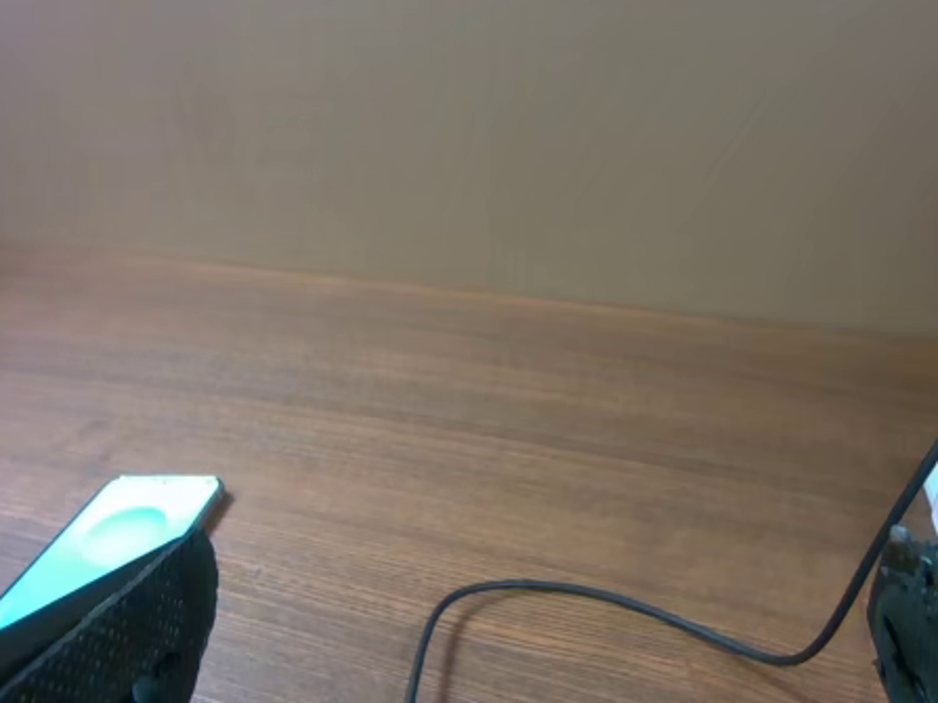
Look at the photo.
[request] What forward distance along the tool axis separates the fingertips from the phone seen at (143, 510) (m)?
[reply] Roughly 0.215 m.
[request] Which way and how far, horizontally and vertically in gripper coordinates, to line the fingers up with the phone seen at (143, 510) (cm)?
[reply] 21.7 cm to the left; 17.1 cm down.
